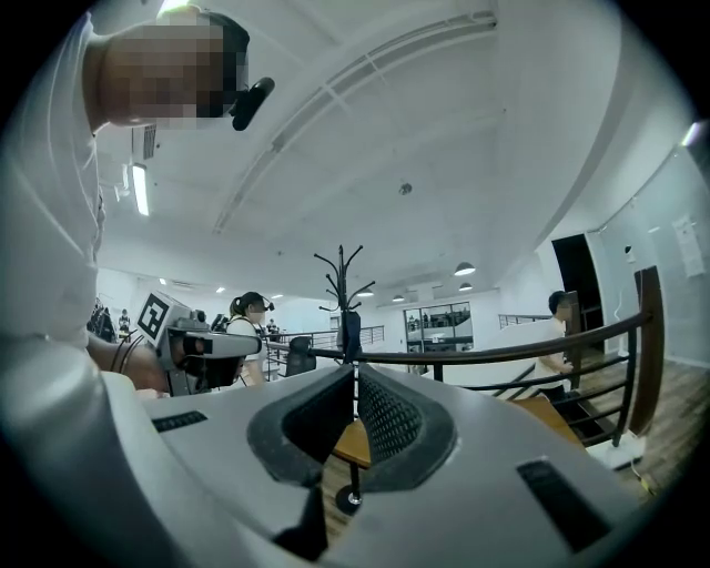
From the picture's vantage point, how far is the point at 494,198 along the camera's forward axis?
2.689 meters

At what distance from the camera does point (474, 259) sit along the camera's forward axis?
4.927m

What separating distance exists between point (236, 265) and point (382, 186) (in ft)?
12.751

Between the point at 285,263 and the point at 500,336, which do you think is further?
the point at 285,263

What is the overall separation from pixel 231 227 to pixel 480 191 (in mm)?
5482

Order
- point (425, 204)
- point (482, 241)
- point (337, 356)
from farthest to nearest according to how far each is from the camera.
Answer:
point (482, 241), point (425, 204), point (337, 356)

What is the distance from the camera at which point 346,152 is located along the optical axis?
6.946ft

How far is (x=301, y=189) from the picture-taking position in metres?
2.711

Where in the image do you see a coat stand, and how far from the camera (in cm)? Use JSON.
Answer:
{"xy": [346, 300], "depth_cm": 96.6}

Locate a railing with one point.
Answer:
[533, 350]

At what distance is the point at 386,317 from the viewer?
709.2cm

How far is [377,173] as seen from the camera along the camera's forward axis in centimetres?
248.0

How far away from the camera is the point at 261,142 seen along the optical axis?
1.602 meters

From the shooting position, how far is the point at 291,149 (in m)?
1.954

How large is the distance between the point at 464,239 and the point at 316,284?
15.488ft

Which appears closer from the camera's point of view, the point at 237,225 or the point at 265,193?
the point at 265,193

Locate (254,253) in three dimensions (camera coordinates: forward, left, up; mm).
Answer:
(3961, 2555, 822)

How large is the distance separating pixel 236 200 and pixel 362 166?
89.09 inches

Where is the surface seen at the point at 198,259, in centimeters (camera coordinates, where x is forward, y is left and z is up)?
(316.4, 372.8, 62.8)
